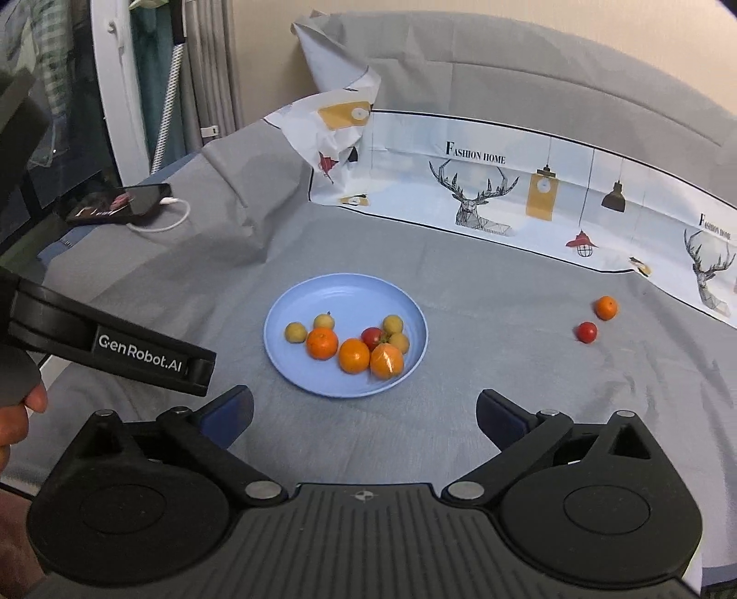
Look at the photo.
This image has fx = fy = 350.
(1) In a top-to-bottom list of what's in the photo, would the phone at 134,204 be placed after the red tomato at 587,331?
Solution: No.
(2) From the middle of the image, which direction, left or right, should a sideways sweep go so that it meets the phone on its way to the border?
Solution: Left.
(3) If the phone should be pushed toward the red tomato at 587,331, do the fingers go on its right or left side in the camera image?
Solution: Left.
